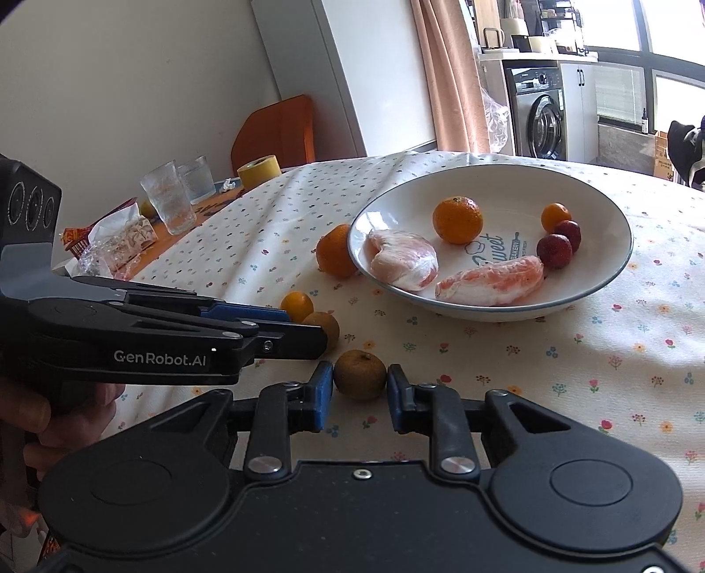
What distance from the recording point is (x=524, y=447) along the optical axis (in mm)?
58

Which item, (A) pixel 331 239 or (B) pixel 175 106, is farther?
(B) pixel 175 106

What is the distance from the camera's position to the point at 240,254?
353 mm

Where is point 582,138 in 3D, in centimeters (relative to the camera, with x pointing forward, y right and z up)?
(172.8, 153.7, 106.3)

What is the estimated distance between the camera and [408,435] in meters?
0.145

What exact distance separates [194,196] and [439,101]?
2.970 ft

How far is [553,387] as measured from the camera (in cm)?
14.0

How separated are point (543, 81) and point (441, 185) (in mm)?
1708

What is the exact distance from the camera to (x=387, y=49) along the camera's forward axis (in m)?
0.885

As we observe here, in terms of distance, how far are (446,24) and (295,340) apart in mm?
1282

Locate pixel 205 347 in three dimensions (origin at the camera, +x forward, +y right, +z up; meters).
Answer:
(0.103, -0.054, -0.020)

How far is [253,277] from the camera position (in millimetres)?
295

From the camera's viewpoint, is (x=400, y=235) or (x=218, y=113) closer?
(x=400, y=235)

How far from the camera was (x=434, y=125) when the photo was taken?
3.661 ft

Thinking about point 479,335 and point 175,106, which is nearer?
point 479,335

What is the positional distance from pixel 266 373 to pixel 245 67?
56.39 inches

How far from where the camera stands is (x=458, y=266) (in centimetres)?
23.1
